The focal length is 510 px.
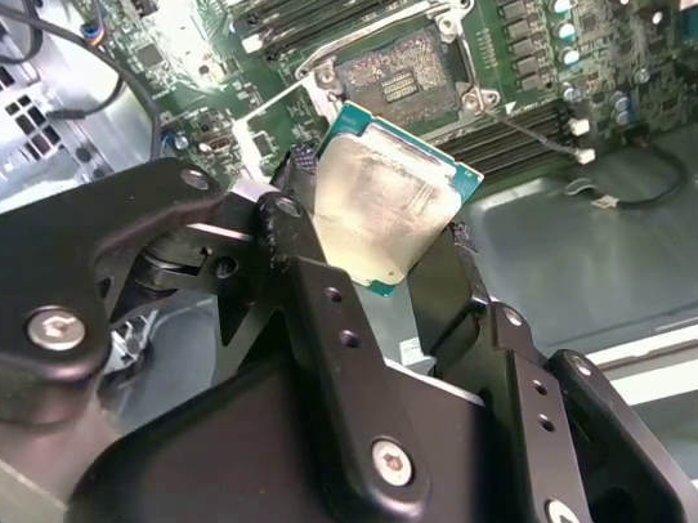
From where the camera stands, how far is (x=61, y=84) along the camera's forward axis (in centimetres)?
30.1

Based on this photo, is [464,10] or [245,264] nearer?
[245,264]

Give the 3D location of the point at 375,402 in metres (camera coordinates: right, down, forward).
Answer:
(0.004, 0.019, 0.070)

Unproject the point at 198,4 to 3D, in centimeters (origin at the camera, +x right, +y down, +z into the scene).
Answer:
(-7.9, -13.6, 26.2)

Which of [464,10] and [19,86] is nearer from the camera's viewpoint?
[464,10]

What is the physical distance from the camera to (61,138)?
0.31 metres

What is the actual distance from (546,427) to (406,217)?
7.5 cm

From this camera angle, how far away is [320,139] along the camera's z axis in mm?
309

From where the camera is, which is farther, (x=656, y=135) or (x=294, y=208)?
(x=656, y=135)

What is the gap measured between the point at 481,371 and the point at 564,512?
37 mm

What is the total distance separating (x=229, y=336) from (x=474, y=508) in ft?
0.19

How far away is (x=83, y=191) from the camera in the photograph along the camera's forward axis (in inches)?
3.27

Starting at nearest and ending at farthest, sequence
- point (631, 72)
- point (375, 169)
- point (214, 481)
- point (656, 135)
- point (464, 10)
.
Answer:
point (214, 481)
point (375, 169)
point (464, 10)
point (631, 72)
point (656, 135)

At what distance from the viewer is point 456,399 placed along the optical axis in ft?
0.30

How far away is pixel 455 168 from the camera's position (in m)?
0.14

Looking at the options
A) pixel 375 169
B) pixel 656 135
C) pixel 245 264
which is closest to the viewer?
pixel 245 264

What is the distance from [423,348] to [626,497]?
0.06m

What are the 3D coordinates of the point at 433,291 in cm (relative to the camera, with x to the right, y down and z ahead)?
(2.3, 0.8, 14.3)

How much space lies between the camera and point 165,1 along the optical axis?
261mm

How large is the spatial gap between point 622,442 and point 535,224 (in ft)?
0.72

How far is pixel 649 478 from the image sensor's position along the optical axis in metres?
0.09

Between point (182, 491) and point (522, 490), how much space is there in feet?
0.15

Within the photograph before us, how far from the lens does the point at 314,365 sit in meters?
0.07
